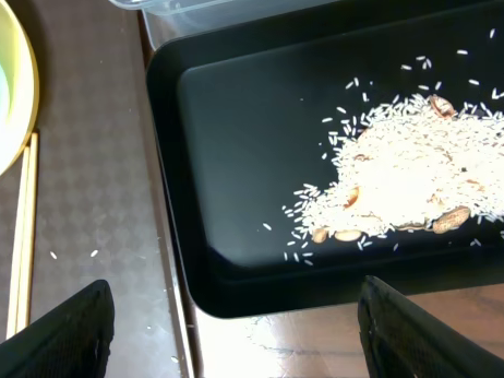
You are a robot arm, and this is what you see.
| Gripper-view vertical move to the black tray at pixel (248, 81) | up |
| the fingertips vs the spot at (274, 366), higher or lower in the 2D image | higher |
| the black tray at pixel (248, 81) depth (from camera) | 10.2 inches |
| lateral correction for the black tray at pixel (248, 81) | 0.5 inches right |
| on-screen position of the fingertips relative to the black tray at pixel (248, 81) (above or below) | below |
